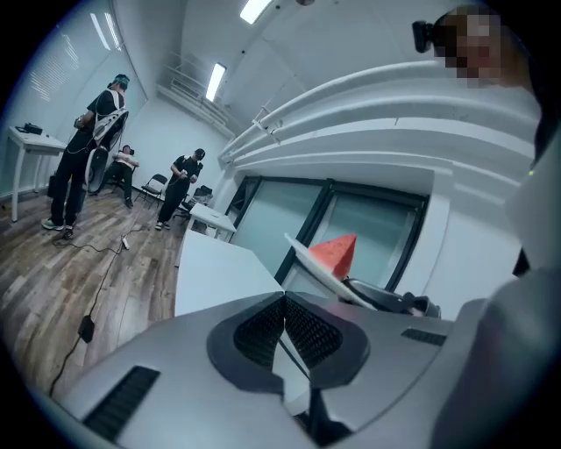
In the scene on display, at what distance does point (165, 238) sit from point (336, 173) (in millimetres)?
2569

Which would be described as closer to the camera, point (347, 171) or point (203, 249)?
point (203, 249)

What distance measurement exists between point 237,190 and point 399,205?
320.0 cm

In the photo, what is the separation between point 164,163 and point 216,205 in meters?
1.873

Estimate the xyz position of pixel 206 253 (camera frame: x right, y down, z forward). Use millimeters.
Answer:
(-472, 174, 746)

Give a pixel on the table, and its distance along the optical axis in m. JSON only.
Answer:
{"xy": [210, 272], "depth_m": 0.604}

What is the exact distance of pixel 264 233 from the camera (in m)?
1.867

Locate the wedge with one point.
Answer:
(337, 253)

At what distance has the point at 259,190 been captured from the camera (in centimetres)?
246.6

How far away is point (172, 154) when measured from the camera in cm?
265.4

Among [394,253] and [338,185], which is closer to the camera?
[394,253]

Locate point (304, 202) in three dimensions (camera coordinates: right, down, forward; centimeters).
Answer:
(26.1, -27.1, 154.3)

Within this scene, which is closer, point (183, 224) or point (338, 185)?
point (338, 185)

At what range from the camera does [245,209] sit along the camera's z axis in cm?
252.8

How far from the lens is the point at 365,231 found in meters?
0.969

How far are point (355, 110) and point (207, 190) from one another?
355.1 centimetres

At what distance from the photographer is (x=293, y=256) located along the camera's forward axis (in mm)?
1300

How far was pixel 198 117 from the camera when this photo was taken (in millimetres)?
2712

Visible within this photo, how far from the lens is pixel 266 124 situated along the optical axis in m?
1.247
